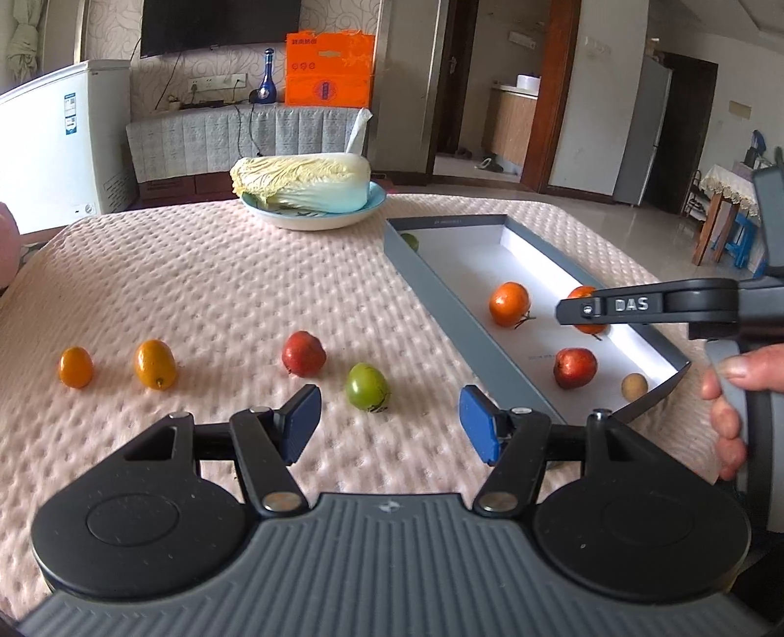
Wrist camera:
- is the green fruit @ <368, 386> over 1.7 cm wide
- Yes
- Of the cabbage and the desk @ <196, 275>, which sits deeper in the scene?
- The cabbage
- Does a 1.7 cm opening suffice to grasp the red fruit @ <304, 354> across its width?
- No
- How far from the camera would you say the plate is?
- 43.0 cm
